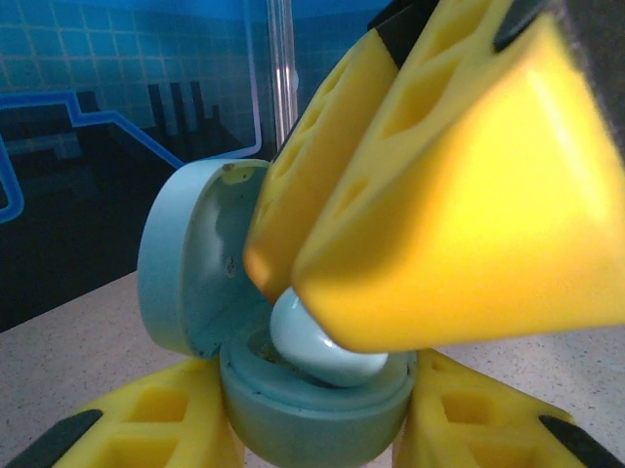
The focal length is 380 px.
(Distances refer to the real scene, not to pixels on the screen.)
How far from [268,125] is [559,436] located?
0.855m

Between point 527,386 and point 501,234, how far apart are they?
42.0cm

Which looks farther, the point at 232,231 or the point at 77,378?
the point at 77,378

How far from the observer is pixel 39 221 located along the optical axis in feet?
1.705

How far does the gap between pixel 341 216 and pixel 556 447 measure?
0.173 ft

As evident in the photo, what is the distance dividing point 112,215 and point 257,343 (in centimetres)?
61.2

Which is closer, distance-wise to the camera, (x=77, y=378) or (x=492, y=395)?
(x=492, y=395)

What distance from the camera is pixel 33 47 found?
0.480 m

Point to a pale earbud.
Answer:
(322,343)

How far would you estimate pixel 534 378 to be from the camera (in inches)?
15.18

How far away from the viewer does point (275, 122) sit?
872mm

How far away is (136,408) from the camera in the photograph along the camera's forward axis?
7.0 centimetres

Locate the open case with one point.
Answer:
(186, 263)

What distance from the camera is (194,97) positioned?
0.691m

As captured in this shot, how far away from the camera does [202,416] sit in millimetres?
67

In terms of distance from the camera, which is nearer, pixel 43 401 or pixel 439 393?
pixel 439 393

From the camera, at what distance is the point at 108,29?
549mm

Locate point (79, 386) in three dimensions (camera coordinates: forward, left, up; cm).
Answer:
(40.5, 25.1, -16.5)

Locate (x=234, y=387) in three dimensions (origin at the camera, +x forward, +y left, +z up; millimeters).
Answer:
(64, 13, -26)
